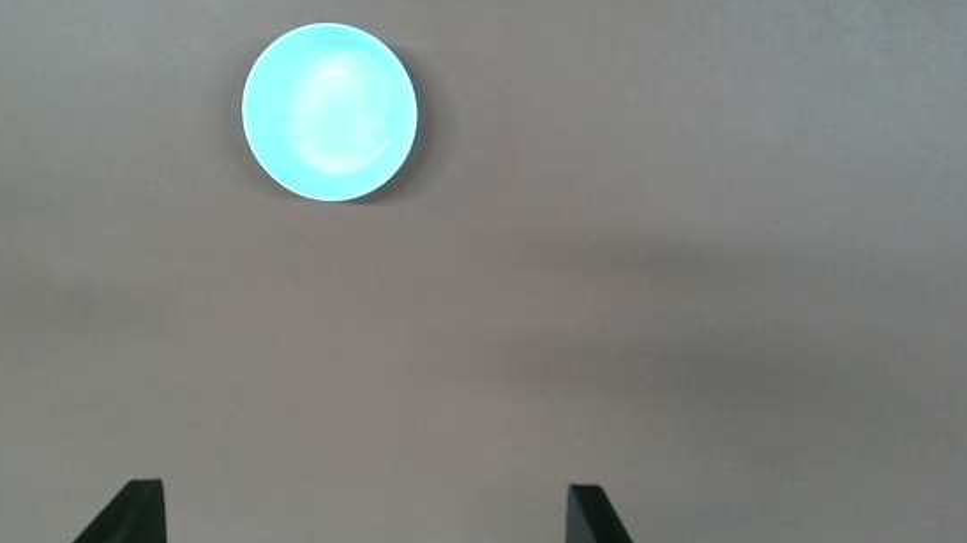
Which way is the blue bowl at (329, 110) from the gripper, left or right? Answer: left
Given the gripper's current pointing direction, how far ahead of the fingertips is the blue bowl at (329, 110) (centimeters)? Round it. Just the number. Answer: 36
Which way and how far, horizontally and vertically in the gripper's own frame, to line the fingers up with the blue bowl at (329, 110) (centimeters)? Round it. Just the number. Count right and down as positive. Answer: -5, -12
